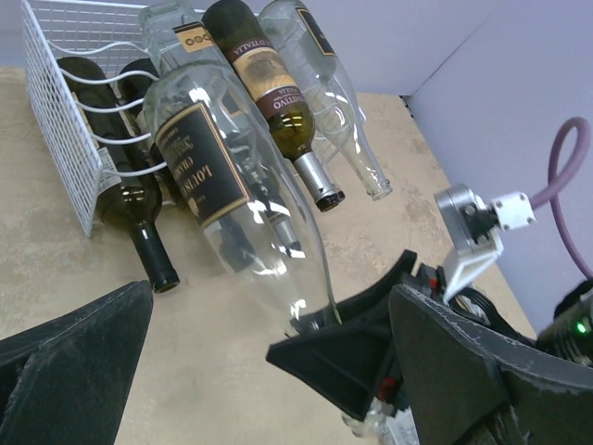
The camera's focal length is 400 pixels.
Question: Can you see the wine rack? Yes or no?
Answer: yes

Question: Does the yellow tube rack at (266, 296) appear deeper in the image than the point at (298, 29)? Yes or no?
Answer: no yellow tube rack visible

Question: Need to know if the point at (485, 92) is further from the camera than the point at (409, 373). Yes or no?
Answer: yes

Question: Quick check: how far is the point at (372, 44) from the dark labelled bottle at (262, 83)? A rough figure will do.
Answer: 40 cm

